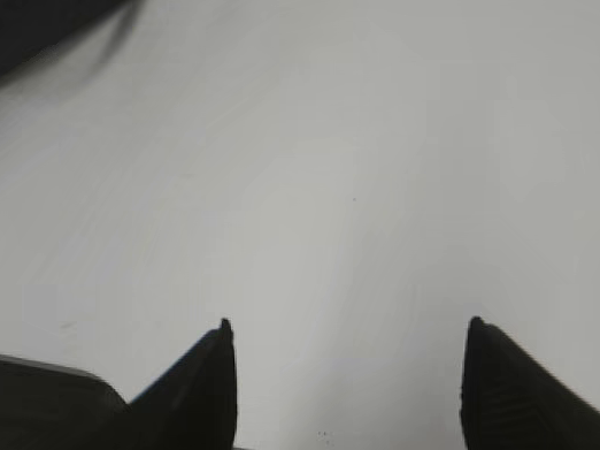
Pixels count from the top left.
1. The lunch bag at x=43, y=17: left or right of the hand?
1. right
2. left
2
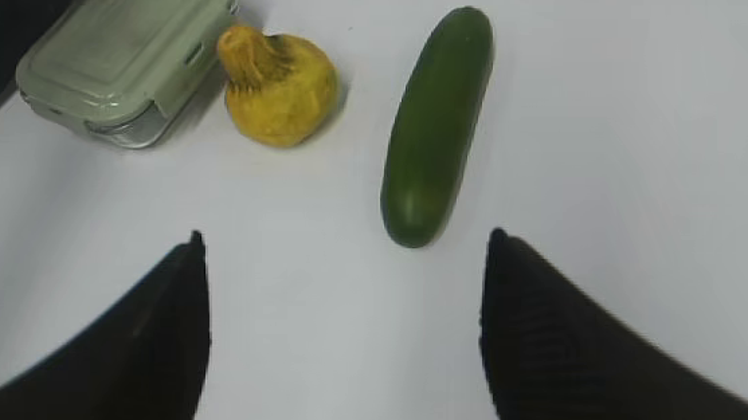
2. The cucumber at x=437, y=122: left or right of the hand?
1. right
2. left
1
